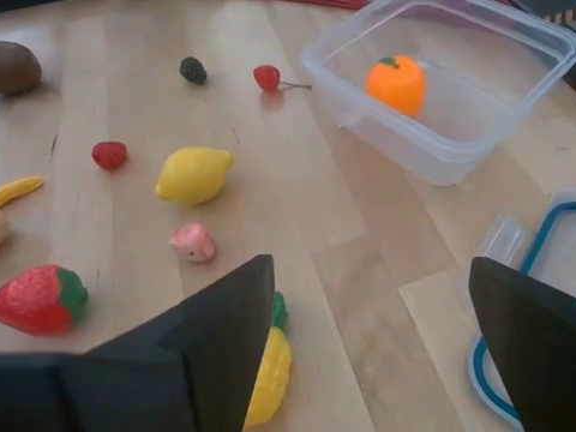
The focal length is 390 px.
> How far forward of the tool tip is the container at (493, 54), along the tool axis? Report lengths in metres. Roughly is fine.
The along-axis distance from the fingertips to the container at (493, 54) works out to 0.34 m.
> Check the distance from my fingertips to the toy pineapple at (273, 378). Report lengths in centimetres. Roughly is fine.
The gap between the jaw tips and the toy pineapple at (273, 378) is about 13 cm.
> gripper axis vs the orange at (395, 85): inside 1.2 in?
no
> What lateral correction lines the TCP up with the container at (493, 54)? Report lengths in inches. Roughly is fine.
The horizontal offset in the image from the tool tip to the container at (493, 54) is 6 in right.
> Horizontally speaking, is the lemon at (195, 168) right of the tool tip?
no
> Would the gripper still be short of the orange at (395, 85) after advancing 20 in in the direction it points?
no
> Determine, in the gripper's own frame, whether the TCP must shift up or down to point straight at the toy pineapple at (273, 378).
For pointing at the toy pineapple at (273, 378), the required vertical shift in the gripper frame is down.
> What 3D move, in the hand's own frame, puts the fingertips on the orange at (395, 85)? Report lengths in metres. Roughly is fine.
The TCP reaches the orange at (395, 85) after a tool-frame translation of 0.03 m right, 0.04 m up and 0.24 m forward.
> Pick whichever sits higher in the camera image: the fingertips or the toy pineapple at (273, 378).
In the camera image, the fingertips appear higher than the toy pineapple at (273, 378).
